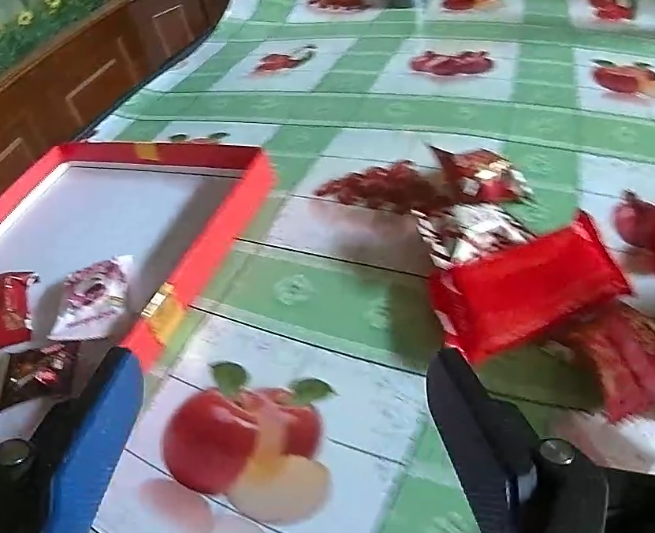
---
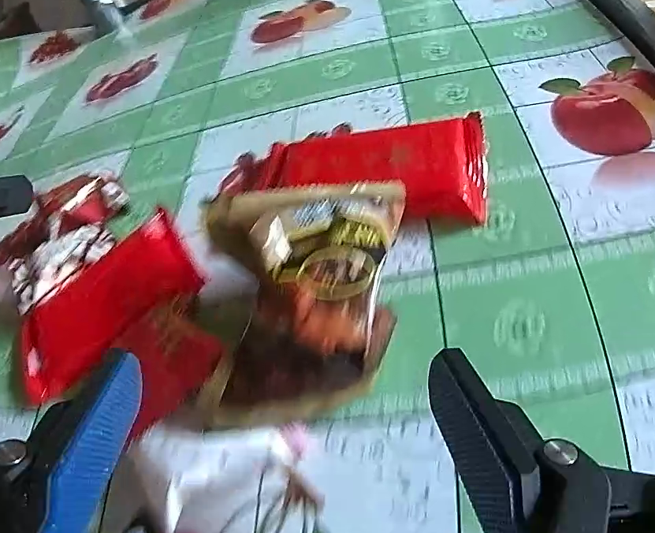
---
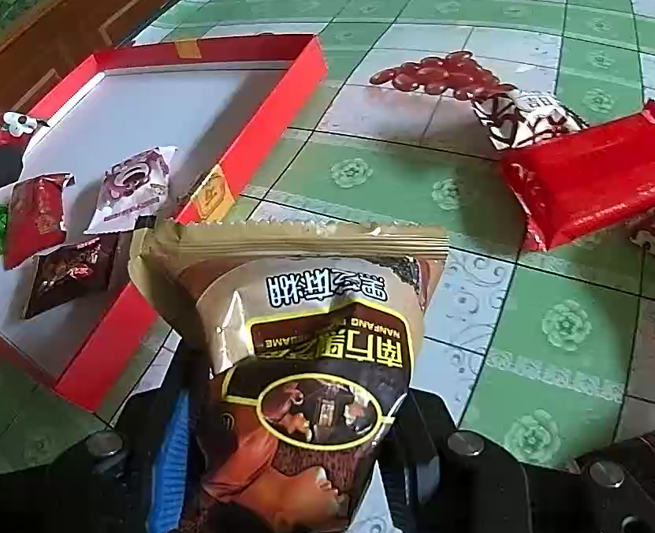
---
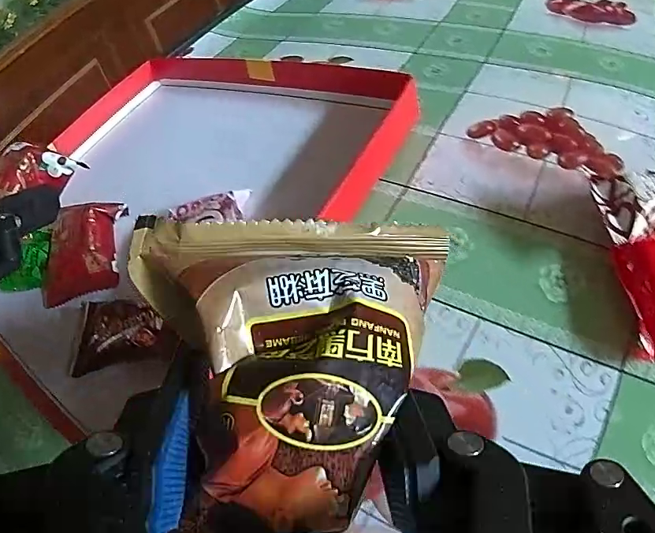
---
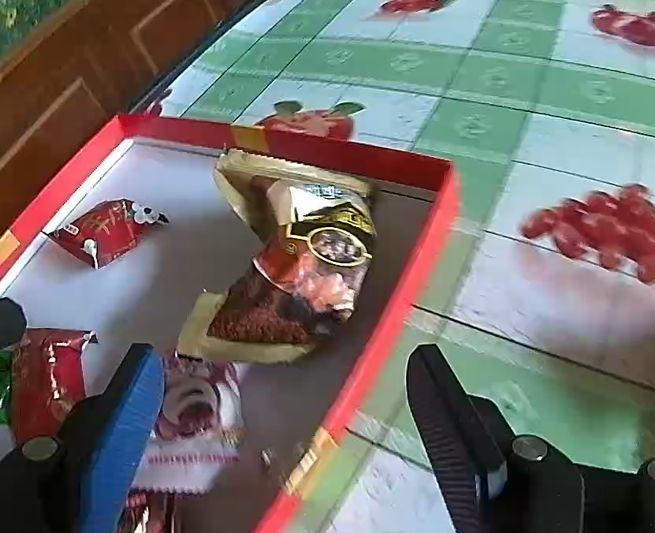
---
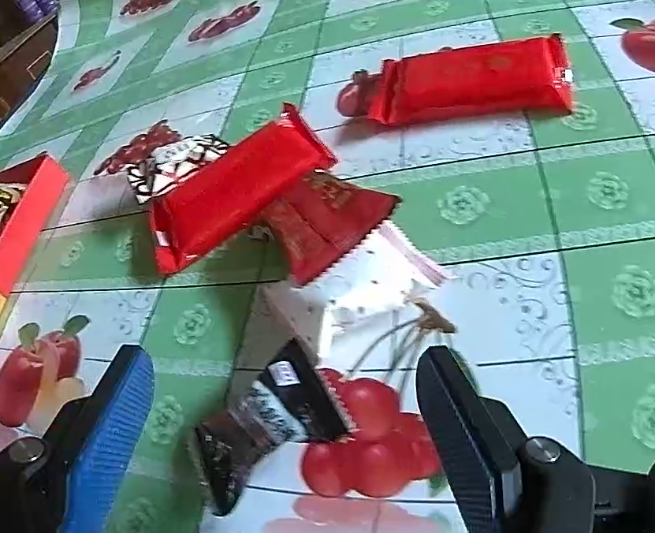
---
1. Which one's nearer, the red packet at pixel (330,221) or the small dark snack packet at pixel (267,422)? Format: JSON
{"result": "small dark snack packet"}
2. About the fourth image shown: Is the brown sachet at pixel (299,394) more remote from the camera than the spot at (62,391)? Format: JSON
{"result": false}
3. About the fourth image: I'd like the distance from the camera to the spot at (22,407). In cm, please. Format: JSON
{"result_cm": 22.4}
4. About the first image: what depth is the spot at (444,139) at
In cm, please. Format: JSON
{"result_cm": 35.4}
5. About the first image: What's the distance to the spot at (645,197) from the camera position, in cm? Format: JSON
{"result_cm": 27.2}
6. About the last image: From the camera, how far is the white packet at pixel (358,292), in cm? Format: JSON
{"result_cm": 17.7}
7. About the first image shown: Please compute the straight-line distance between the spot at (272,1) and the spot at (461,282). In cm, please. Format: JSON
{"result_cm": 57.9}
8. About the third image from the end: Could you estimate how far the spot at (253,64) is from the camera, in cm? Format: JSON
{"result_cm": 33.1}
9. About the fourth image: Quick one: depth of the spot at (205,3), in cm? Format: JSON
{"result_cm": 124.5}
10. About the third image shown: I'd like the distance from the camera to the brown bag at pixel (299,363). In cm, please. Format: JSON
{"result_cm": 9.2}
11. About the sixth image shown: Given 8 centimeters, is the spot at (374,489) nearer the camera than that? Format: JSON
{"result": false}
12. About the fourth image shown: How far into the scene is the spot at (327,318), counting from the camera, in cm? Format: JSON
{"result_cm": 9.8}
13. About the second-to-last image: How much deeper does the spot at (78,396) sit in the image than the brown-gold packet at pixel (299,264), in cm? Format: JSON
{"result_cm": 3.5}
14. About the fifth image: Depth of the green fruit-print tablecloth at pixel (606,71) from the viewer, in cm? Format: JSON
{"result_cm": 25.9}
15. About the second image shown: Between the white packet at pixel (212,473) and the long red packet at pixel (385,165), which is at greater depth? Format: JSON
{"result": "long red packet"}
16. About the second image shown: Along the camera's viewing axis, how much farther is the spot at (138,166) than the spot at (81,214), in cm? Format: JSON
{"result_cm": 4.7}
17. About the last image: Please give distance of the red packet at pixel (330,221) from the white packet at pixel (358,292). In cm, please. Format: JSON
{"result_cm": 3.9}
